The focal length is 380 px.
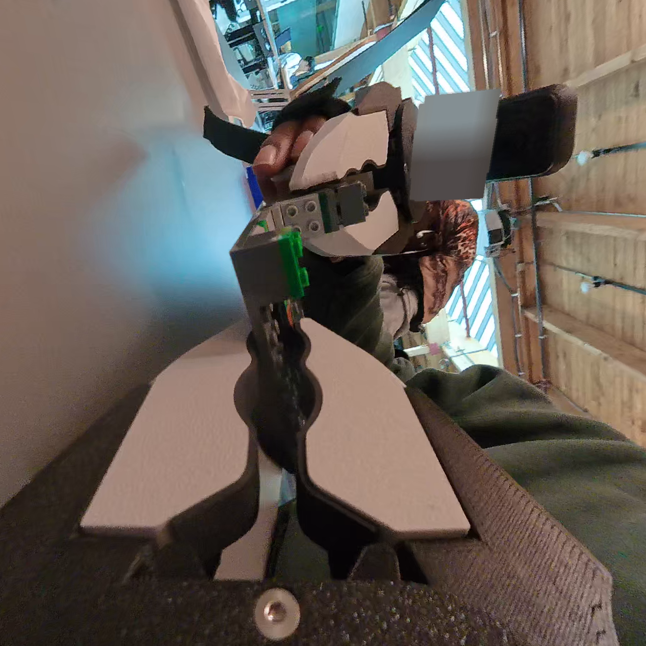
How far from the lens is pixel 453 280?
1.120m

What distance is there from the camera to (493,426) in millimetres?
385

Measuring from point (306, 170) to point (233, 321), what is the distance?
0.202 metres

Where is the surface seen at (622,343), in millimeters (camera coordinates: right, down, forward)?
(2966, 226, 4186)

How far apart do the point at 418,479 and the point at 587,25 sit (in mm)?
5149

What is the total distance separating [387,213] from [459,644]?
21.7 cm

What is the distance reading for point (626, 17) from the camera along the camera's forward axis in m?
3.455

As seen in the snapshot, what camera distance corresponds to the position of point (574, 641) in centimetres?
5.2

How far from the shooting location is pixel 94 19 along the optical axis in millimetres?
227

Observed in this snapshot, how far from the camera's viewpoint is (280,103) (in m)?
1.149

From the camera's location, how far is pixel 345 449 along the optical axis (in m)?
0.077

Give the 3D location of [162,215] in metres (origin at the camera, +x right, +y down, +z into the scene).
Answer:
(-0.108, -0.071, 0.252)

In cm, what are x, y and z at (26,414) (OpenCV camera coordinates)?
(-9.0, 2.8, 10.6)

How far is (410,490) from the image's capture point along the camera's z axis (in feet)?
0.229

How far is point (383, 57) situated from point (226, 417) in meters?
1.339

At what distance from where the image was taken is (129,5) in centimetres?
29.4

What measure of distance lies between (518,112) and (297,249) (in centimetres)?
20.1

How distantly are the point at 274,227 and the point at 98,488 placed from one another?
118 millimetres

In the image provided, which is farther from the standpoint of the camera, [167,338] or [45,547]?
[167,338]
